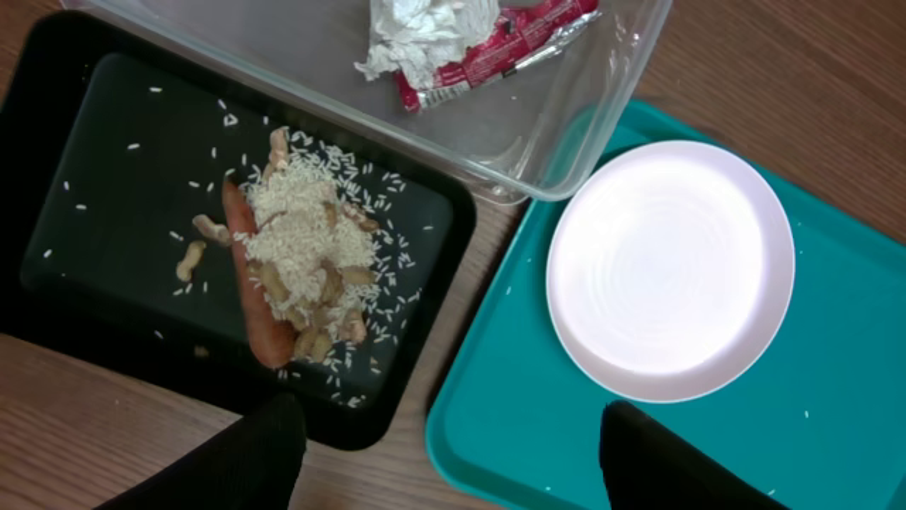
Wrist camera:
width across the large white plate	184 millimetres
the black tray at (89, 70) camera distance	289 millimetres
